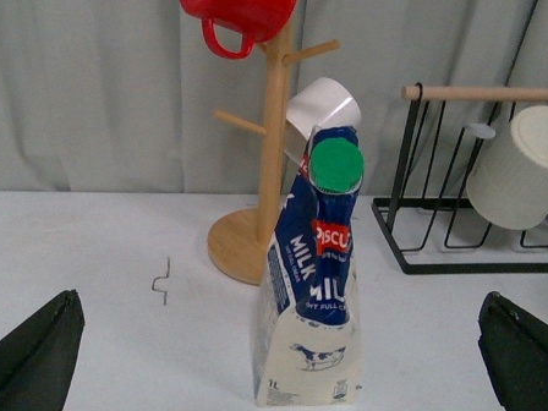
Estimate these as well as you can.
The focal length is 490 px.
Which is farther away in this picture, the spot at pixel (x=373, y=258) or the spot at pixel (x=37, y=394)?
The spot at pixel (x=373, y=258).
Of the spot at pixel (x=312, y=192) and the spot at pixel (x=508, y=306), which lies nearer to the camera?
The spot at pixel (x=508, y=306).
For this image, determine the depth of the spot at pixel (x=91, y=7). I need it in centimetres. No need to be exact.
45 cm.
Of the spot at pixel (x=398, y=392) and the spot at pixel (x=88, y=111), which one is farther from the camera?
The spot at pixel (x=88, y=111).
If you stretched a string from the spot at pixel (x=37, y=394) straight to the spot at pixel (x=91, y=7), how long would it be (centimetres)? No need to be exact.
46 cm.
